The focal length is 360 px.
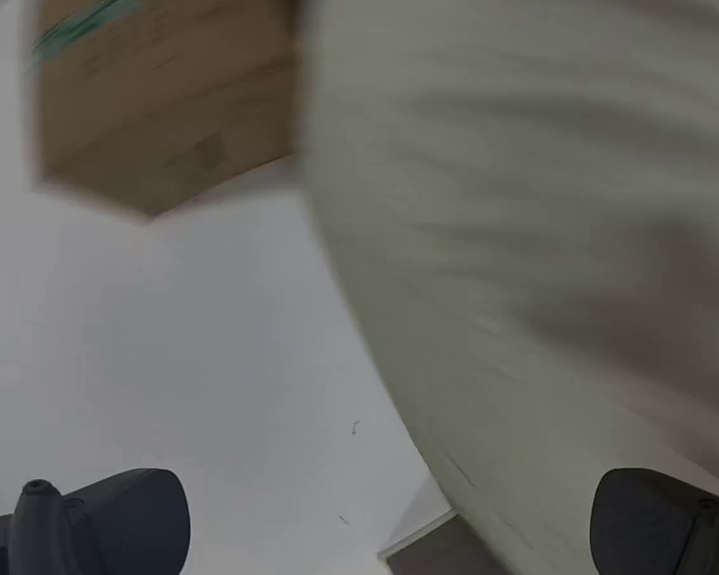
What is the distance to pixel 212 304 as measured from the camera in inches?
33.67

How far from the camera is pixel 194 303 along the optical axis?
0.85 meters

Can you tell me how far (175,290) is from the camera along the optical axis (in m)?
0.85

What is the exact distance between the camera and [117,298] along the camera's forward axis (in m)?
0.83

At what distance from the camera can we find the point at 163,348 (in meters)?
0.84

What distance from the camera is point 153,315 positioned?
0.84 meters

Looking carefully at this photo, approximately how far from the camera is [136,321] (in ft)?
2.74

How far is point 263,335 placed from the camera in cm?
86.4

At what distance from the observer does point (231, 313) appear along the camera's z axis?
85.9 centimetres
